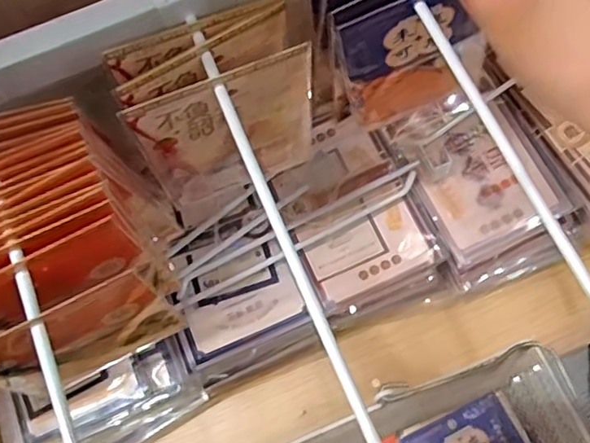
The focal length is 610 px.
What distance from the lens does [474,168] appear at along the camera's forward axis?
547mm

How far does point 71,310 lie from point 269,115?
0.152m

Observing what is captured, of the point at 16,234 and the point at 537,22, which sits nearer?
the point at 537,22

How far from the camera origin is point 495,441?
0.481 metres

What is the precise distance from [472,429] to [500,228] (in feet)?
0.567

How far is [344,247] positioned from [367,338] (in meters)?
0.109

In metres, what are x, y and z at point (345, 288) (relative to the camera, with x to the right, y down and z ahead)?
(0.044, 0.059, 0.533)

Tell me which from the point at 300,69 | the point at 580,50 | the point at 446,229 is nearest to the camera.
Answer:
the point at 580,50

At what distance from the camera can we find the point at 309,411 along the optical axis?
0.565 metres

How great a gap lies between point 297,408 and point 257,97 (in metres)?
0.341

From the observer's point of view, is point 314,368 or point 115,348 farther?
point 314,368

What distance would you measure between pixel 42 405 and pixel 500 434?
1.247 ft

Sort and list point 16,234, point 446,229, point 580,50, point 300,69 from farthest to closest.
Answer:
point 446,229
point 300,69
point 16,234
point 580,50

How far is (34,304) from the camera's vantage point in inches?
11.37

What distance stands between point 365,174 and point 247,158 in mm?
281

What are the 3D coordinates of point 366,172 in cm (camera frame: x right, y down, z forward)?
(6.7, -4.6, 56.2)

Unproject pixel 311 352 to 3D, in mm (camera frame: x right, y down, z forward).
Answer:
(15, 118, 547)

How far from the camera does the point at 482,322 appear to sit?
23.24 inches

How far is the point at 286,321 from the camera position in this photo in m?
0.524

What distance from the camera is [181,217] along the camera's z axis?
552 mm

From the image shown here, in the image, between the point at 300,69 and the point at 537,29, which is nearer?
the point at 537,29

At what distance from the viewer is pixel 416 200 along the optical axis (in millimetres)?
547

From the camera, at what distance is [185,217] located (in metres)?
0.554
